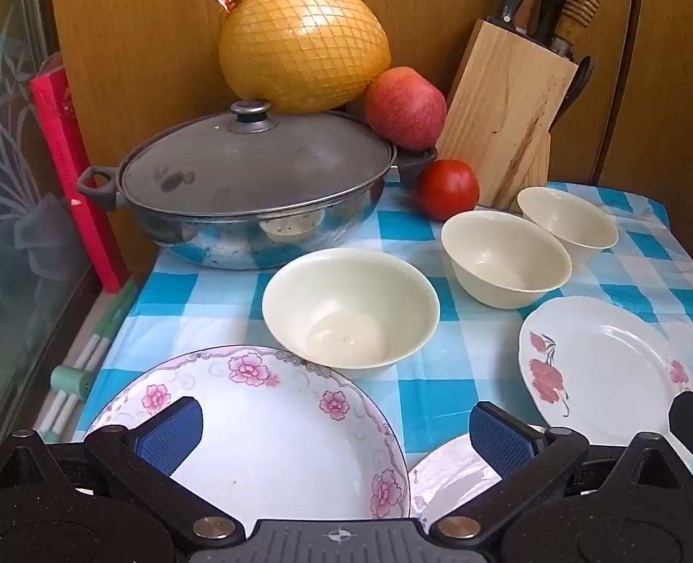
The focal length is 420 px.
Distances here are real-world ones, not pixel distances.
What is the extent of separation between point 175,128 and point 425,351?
368 millimetres

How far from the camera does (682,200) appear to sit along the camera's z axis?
0.529 meters

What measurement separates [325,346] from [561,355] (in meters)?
0.180

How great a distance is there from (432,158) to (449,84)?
0.443 feet

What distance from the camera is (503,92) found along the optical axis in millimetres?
382

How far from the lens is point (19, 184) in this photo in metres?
0.532

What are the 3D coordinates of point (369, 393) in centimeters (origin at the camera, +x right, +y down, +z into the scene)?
(1.5, 7.4, 27.0)

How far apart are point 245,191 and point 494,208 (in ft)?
0.995

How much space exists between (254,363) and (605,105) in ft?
1.804

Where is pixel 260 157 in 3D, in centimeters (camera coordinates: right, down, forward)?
(-7.0, -10.2, 32.7)

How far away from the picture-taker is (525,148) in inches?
16.30

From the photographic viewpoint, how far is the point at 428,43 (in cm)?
42.3

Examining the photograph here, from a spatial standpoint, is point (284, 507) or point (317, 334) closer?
point (284, 507)

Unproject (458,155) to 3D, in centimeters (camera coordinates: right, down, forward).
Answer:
(12.5, -14.2, 44.0)

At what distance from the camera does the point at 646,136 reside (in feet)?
1.533

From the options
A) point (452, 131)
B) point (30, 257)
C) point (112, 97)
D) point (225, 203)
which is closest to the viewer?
point (225, 203)

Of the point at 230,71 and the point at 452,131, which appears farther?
the point at 452,131

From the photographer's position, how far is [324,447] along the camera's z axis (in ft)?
0.738

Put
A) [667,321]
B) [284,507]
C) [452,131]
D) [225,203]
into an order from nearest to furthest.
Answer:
[284,507] < [225,203] < [667,321] < [452,131]

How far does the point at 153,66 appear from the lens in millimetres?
445

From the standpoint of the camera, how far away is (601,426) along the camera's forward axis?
0.765ft

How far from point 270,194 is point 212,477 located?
0.198 meters
